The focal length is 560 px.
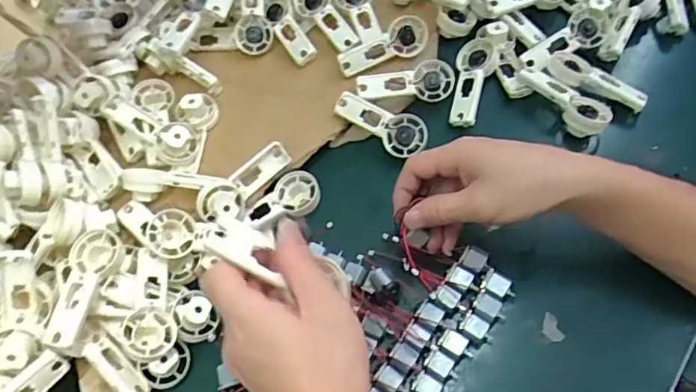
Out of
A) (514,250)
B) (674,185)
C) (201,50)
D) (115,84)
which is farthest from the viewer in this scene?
(201,50)

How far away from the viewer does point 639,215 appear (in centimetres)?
38.9

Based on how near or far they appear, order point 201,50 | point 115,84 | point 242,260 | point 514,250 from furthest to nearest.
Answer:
point 201,50 → point 115,84 → point 514,250 → point 242,260

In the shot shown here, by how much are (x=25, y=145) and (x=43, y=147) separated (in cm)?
1.4

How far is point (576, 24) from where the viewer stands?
55.2 cm

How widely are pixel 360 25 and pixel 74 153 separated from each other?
29.9cm

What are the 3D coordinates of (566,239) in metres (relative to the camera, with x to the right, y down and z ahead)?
(0.190, 0.038, 0.488)

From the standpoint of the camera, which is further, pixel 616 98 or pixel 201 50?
pixel 201 50

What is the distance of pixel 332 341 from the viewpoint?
0.984ft

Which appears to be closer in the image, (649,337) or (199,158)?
(649,337)

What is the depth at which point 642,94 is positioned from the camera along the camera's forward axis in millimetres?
515

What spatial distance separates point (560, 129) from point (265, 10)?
0.32m

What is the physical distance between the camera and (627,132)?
50.9cm

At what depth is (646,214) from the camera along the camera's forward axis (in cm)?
38.8

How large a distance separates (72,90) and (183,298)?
237 millimetres

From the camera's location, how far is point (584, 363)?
0.43 m

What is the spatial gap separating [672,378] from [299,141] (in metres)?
0.36

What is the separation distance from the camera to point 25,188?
46.3 centimetres

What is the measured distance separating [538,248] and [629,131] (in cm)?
14.0

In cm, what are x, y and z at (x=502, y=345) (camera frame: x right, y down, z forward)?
(11.9, 11.6, 43.1)

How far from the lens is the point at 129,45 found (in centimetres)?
54.9

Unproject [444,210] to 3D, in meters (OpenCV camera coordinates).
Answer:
(0.071, 0.011, 0.408)

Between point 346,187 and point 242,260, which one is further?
point 346,187
